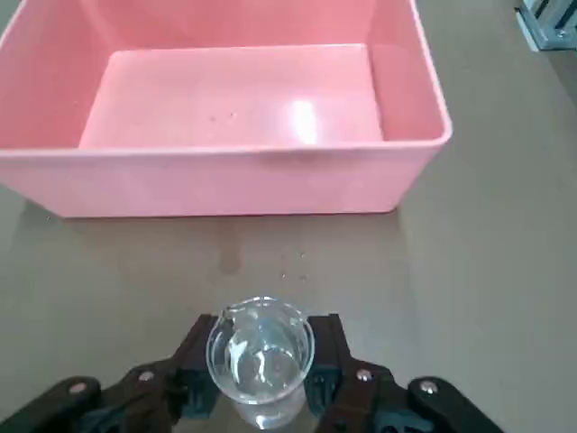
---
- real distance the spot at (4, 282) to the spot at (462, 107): 17.7 inches
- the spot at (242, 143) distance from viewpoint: 13.2 inches
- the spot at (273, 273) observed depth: 11.0 inches
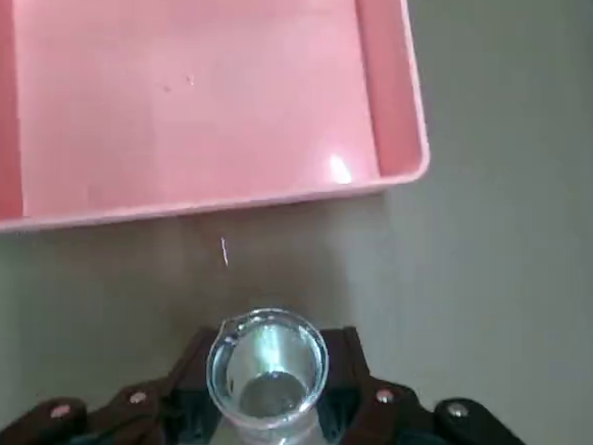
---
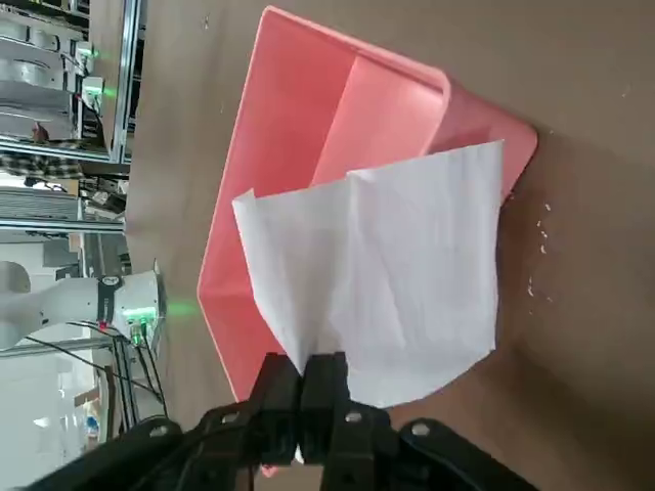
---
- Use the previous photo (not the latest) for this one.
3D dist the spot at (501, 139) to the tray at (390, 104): 4.5 inches
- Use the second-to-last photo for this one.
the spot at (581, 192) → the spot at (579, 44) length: 5.0 inches
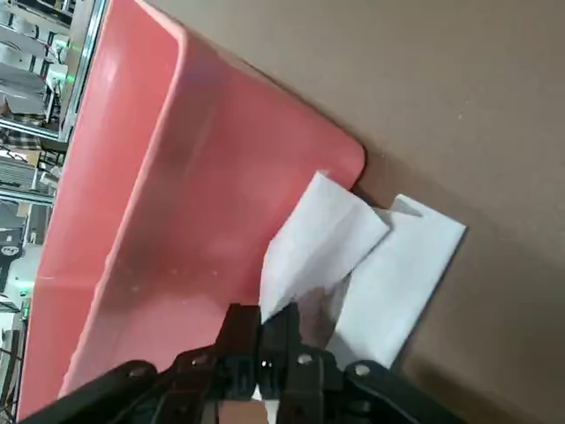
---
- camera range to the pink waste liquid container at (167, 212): 4.9 inches
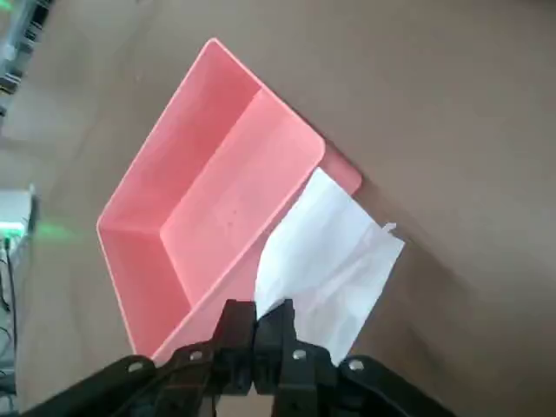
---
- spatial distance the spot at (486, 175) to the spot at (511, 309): 4.4 inches
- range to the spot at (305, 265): 5.9 inches
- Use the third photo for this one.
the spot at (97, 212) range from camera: 185.7 inches
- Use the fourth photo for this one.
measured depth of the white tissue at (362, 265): 6.3 inches
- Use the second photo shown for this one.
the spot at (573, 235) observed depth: 12.4 inches
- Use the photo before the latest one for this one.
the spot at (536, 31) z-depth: 4.8 inches
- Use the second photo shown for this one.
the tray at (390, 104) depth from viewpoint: 10.8 inches
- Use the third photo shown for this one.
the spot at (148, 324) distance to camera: 40.8 inches
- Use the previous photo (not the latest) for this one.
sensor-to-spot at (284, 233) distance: 6.2 inches
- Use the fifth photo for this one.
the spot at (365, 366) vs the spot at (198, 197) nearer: The spot at (365, 366)
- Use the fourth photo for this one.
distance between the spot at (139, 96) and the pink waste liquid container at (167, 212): 9.2 inches
